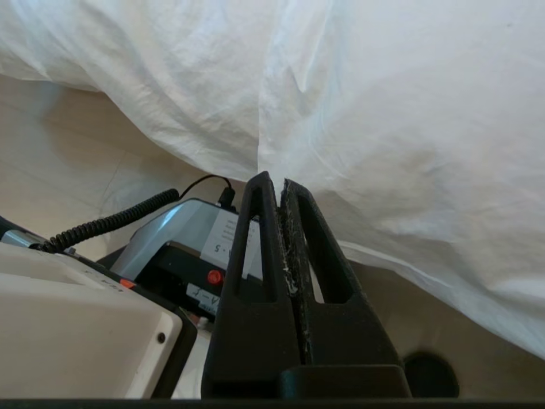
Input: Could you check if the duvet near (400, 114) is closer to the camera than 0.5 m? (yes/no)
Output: Yes
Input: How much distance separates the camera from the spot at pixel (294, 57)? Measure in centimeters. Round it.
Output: 34 cm
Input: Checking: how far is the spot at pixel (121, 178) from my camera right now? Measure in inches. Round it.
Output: 43 in
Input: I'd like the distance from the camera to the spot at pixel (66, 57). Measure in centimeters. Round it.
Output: 52 cm
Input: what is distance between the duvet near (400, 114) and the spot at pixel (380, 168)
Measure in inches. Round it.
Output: 2 in
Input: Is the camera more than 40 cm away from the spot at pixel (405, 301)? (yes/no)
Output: Yes
